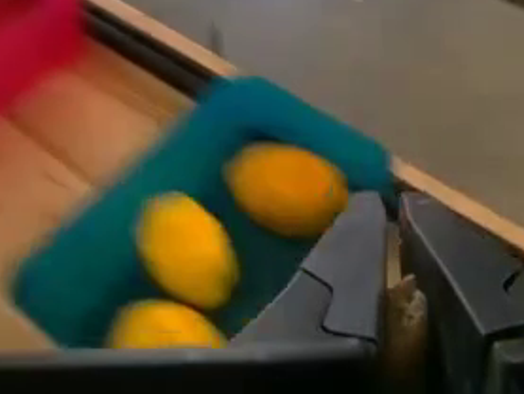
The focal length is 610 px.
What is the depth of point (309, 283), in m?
0.070
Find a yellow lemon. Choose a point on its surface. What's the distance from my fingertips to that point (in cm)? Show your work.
Where the fingertips would meet: at (404, 220), depth: about 10.9 cm
Yellow lemon: at (284, 182), depth: about 36.0 cm
Forward = object depth - fingertip depth = 36.0 - 10.9 = 25.1 cm
Right of the fingertips: about -4.6 cm
Down from the fingertips: about 2.1 cm
Straight-line distance = sqrt(forward^2 + right^2 + down^2) = sqrt(25.1^2 + (-4.6)^2 + 2.1^2) = 25.6 cm
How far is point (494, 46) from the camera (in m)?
1.787
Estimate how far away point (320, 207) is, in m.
0.358
